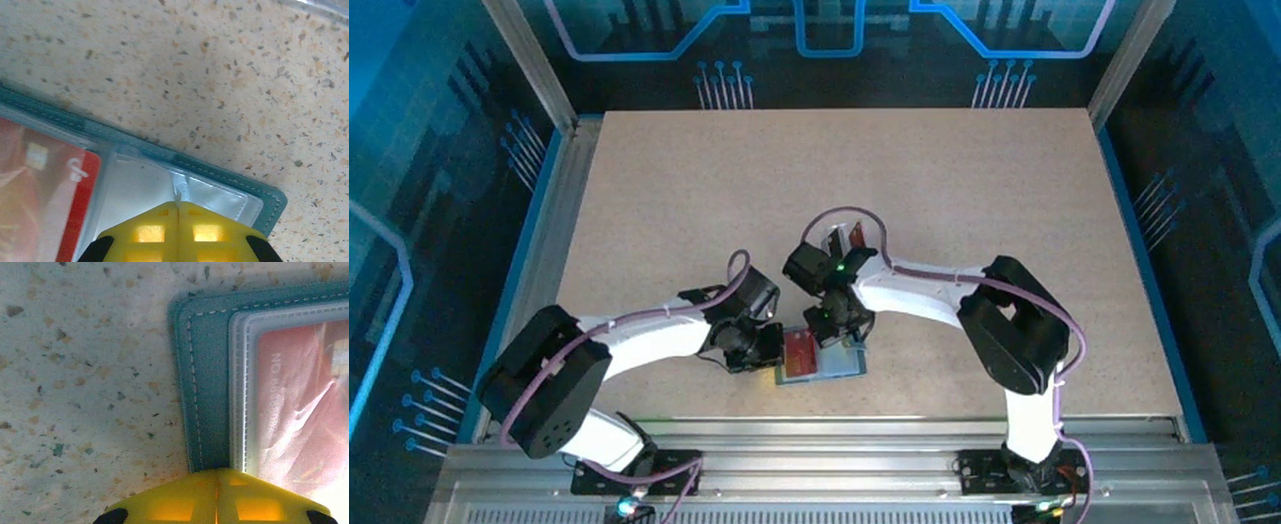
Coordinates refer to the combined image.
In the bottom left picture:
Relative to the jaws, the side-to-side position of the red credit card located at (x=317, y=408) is 3.0 cm to the right.
